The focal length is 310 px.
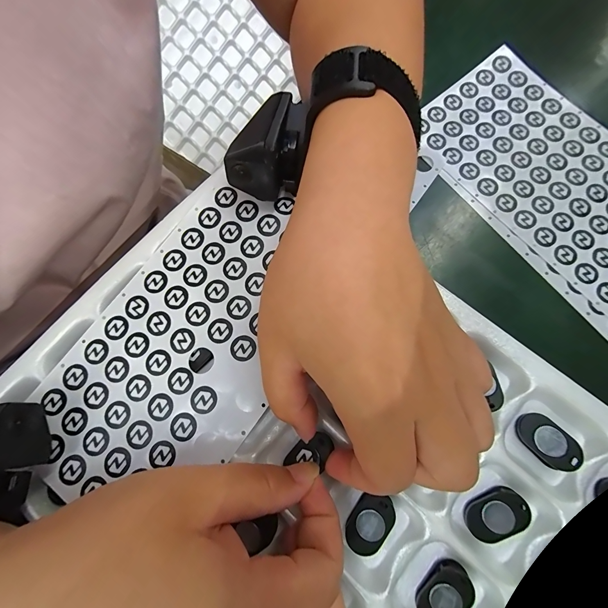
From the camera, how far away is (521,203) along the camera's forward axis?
0.211 m

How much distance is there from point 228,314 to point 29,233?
11.8cm

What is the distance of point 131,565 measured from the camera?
0.092 meters

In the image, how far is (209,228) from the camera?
7.39 inches

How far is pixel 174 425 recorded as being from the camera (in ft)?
0.528

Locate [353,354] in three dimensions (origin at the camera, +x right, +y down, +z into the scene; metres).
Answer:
(0.017, 0.017, 0.106)

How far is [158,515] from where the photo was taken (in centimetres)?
10.4

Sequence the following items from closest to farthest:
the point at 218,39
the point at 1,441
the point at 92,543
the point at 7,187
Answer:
the point at 92,543
the point at 1,441
the point at 7,187
the point at 218,39

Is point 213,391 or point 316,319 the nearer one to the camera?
point 316,319

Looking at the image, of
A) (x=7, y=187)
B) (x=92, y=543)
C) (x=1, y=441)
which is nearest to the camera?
(x=92, y=543)

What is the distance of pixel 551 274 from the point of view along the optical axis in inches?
7.78

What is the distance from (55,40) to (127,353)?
14.7cm

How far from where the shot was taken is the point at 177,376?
16.7 centimetres

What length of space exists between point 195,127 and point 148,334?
677mm

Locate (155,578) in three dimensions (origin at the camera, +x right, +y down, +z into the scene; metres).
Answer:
(-0.044, 0.081, 0.092)

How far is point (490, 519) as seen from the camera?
0.146 m

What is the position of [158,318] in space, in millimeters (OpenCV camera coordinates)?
(-83, 8, 175)

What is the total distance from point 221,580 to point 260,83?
82.7cm

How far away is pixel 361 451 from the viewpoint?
11.4 centimetres

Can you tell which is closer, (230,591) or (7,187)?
(230,591)

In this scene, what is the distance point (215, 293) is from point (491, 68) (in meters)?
0.269

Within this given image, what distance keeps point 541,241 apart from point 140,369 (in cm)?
26.0
